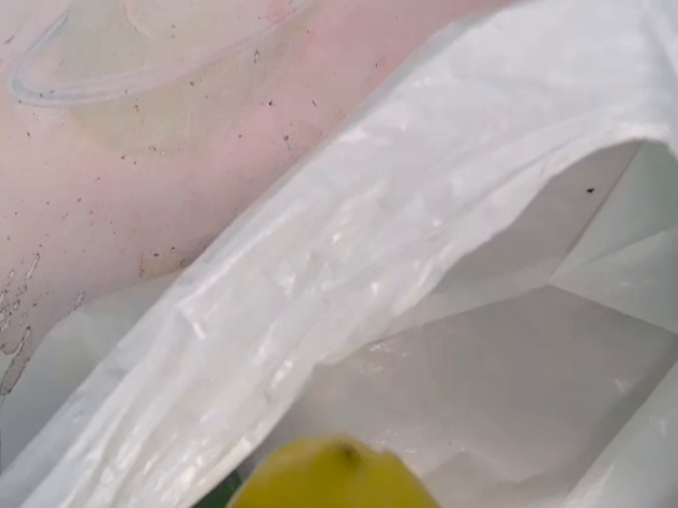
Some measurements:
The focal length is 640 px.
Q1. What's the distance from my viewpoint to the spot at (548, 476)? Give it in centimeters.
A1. Approximately 30.5 centimeters.

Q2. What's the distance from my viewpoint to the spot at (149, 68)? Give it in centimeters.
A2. Approximately 43.7 centimeters.

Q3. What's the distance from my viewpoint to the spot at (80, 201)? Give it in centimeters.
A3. Approximately 42.3 centimeters.

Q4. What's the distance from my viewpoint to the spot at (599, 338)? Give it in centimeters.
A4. Approximately 31.4 centimeters.

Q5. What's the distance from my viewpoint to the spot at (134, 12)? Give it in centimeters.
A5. Approximately 45.5 centimeters.

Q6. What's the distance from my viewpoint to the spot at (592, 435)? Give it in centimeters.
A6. Approximately 30.5 centimeters.

